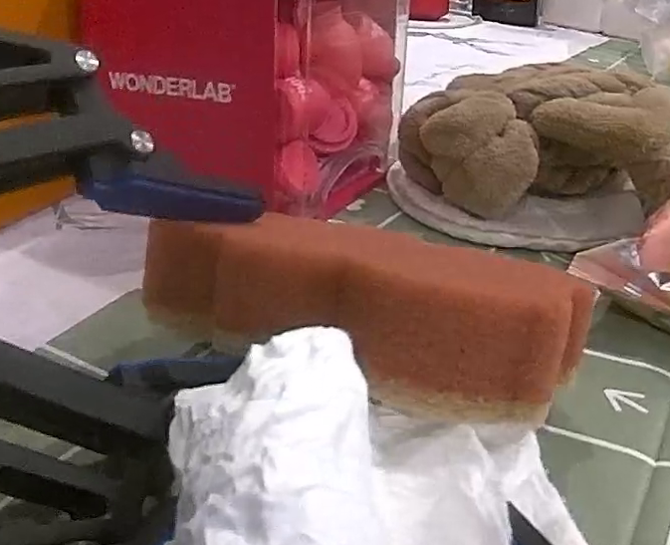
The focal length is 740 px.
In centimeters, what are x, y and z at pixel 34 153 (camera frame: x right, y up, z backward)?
(-7.2, 2.9, -16.7)

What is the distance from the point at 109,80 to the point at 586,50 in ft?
2.323

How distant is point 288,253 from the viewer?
17.6cm

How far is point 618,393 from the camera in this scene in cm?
22.0

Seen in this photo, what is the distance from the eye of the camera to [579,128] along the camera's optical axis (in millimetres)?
302

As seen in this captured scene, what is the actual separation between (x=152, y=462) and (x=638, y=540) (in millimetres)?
118

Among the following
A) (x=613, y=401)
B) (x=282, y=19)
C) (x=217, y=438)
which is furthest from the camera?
(x=282, y=19)

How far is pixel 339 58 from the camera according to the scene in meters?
0.315

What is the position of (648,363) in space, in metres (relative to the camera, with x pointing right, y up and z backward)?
(0.106, -0.029, -0.235)

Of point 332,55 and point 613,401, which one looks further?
point 332,55

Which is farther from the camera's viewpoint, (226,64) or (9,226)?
(9,226)

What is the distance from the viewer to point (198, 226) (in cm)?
19.8

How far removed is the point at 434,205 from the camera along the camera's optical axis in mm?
337

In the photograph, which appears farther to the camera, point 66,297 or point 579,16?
point 579,16

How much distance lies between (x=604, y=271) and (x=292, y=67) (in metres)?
0.142

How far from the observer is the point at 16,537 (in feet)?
0.417

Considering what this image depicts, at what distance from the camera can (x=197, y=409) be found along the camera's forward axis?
0.450 ft

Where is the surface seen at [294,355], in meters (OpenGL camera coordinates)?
(-0.008, -0.015, -0.136)

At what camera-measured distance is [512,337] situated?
0.455 feet

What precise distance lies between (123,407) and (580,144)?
22.9 centimetres

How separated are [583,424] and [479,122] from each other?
0.150 m

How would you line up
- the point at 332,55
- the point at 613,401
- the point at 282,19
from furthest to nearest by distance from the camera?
the point at 332,55, the point at 282,19, the point at 613,401

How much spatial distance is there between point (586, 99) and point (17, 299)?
254 millimetres
